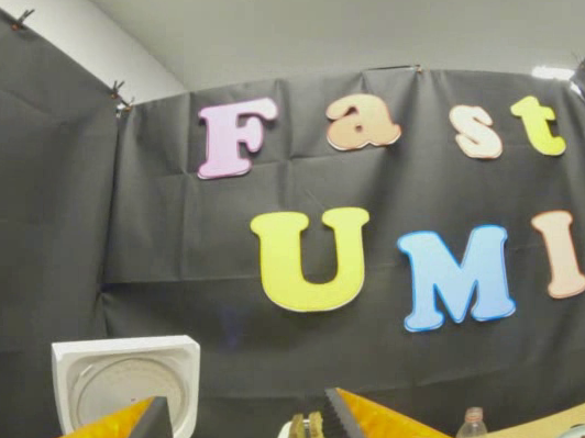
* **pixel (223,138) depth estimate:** 49in
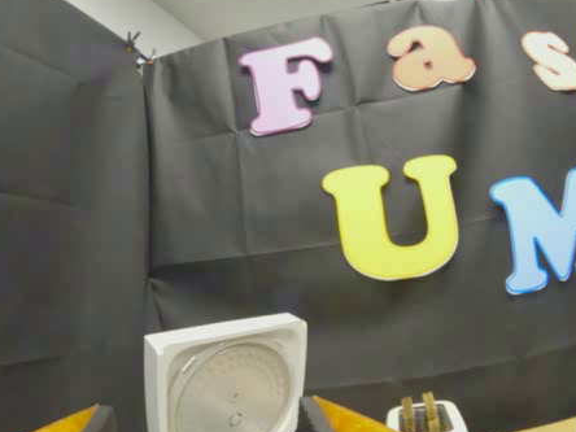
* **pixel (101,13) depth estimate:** 80in
